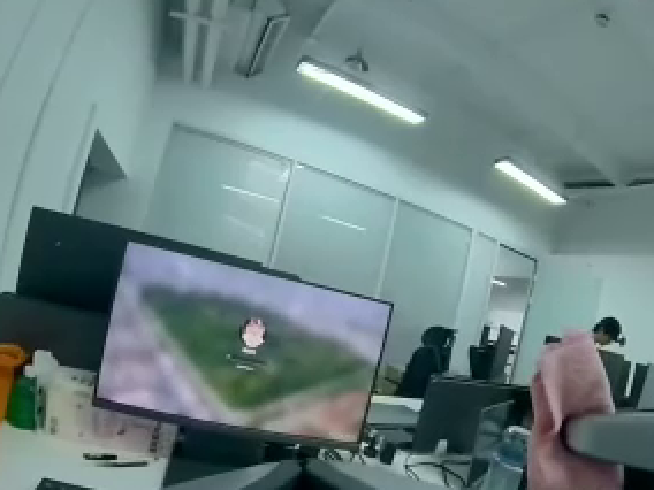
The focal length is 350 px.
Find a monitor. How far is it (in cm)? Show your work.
Pixel: (247, 353)
Edges: (108, 323), (374, 380)
Size in the image = sqrt((374 - 108)^2 + (380 - 323)^2) = 272 px
Real size: about 52.8 cm
Distance from the camera = focal length * real size / size in the image = 350 * 52.8 / 272 = 67.9 cm
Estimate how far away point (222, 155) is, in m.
3.000
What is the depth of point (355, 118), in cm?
338.2
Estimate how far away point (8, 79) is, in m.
0.769
